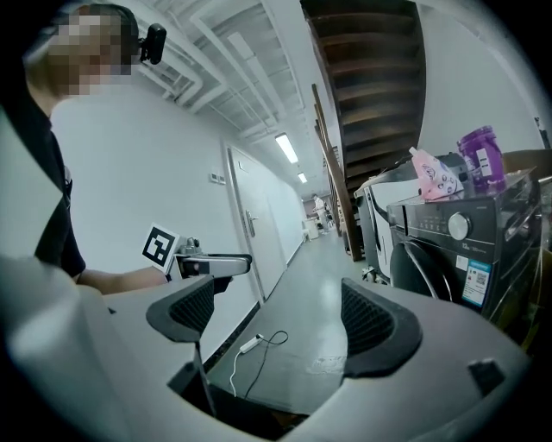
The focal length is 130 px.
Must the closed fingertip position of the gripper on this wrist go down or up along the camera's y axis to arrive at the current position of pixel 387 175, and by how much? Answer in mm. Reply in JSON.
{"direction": "up", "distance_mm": 362}

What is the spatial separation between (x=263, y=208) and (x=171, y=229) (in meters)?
1.436

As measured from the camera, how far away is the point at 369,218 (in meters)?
1.022

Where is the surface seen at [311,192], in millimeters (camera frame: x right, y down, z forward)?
(1085, -784, 3905)

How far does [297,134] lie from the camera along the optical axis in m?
2.400

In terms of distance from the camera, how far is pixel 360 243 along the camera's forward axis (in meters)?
1.833

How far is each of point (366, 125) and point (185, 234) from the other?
217.2 cm

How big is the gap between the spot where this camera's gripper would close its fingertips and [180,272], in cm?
16.0

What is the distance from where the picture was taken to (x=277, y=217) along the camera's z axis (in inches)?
99.98

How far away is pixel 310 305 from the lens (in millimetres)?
1174

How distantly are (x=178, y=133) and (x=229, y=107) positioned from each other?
92.9 centimetres

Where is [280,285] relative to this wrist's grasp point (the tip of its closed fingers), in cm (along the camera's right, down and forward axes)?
(6.7, 92.9, 168.0)

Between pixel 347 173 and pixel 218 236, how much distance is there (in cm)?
192.0

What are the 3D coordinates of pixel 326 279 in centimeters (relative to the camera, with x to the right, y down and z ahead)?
(67.4, 82.5, 160.9)

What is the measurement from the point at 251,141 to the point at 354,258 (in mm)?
2594

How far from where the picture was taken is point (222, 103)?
128.6cm

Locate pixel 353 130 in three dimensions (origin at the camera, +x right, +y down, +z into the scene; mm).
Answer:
(945, -1081, 1297)

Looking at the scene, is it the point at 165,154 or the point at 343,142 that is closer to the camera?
the point at 165,154

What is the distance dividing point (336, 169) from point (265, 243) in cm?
157.3

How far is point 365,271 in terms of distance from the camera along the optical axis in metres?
1.263

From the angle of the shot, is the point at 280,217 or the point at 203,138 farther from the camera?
the point at 280,217

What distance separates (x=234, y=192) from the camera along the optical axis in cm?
144.6

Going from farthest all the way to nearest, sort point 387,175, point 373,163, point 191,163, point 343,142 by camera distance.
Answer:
point 373,163 → point 343,142 → point 191,163 → point 387,175

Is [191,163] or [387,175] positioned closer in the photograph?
[387,175]

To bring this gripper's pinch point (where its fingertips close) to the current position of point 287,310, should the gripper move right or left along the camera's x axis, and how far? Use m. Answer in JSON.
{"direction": "right", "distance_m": 0.121}

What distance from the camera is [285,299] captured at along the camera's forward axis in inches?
55.21

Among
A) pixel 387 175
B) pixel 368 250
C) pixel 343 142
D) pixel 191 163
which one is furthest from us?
pixel 343 142
